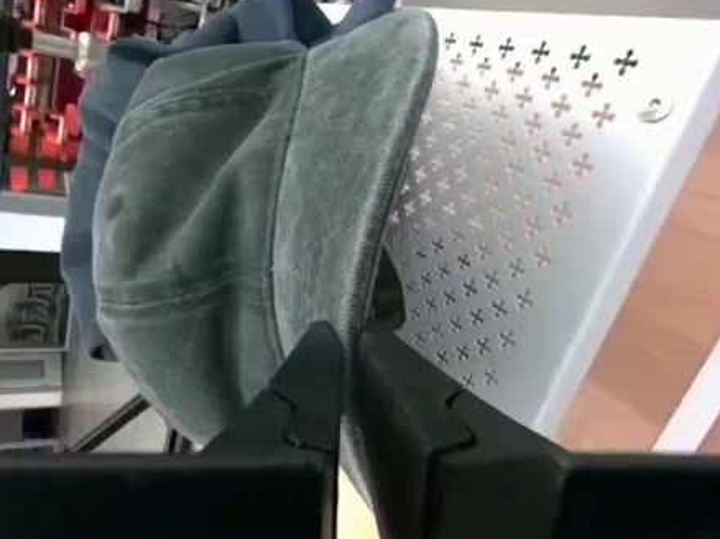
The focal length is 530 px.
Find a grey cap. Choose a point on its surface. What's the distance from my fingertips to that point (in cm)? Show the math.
Where the fingertips would meet: pixel (340, 341), depth ≈ 10.9 cm
Grey cap: pixel (308, 188), depth ≈ 13.9 cm
Forward = object depth - fingertip depth = 13.9 - 10.9 = 3.0 cm
Right of the fingertips ≈ -0.6 cm
Down from the fingertips ≈ -3.5 cm
Straight-line distance = sqrt(forward^2 + right^2 + down^2) = sqrt(3.0^2 + (-0.6)^2 + (-3.5)^2) = 4.6 cm
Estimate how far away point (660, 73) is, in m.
0.152
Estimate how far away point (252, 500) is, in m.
0.035
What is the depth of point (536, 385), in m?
0.182
